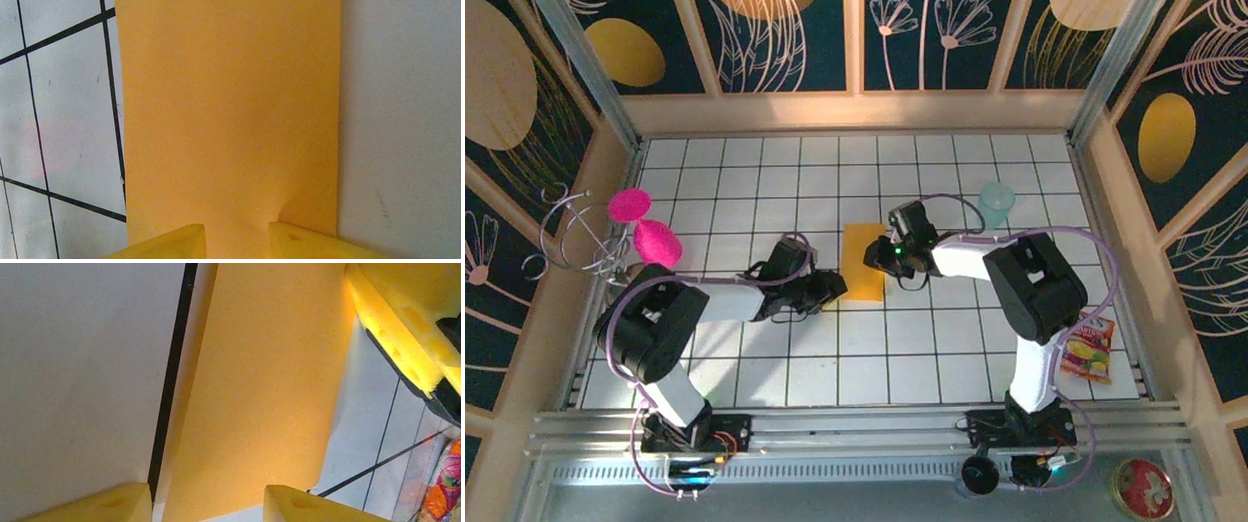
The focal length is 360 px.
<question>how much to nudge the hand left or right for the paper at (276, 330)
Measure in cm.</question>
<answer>2.3 centimeters to the right.</answer>
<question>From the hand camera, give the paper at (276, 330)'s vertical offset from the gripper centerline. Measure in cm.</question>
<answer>3.1 centimeters up.</answer>
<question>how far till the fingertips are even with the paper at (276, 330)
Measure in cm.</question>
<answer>About 4.3 centimeters.</answer>
